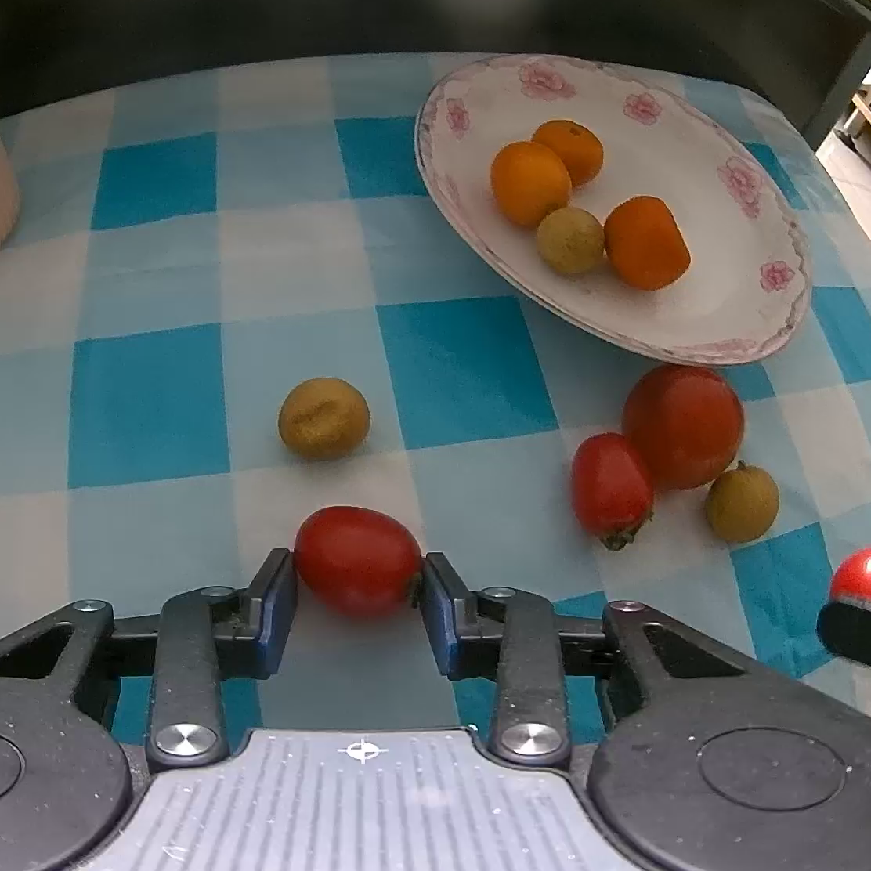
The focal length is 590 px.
<question>If the oval tomato @ (x=358, y=560) were picked up and set down at the big tomato @ (x=683, y=425), which way would it have moved across the image: left or right?</question>
<answer>Right</answer>
<question>With the small tomato @ (x=611, y=492) as reference, answer right or left: where is the brown longan @ (x=323, y=419) in the image?</question>
<answer>Left</answer>
<question>In the picture, would the brown longan @ (x=323, y=419) be moved right or left to get to the plate @ (x=717, y=317)?</question>
<answer>Right</answer>
<question>Quick check: is the oval tomato @ (x=358, y=560) less than 20 millimetres wide?</question>
<answer>No</answer>
